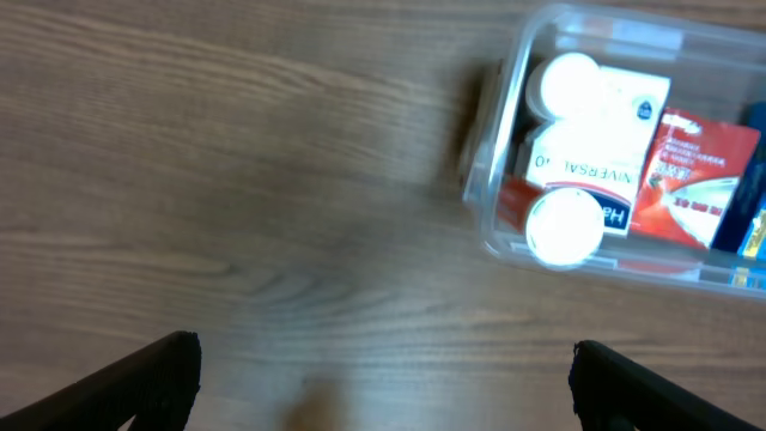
[INFO] the white cap at 565,219 width, estimated: 1.3 inches
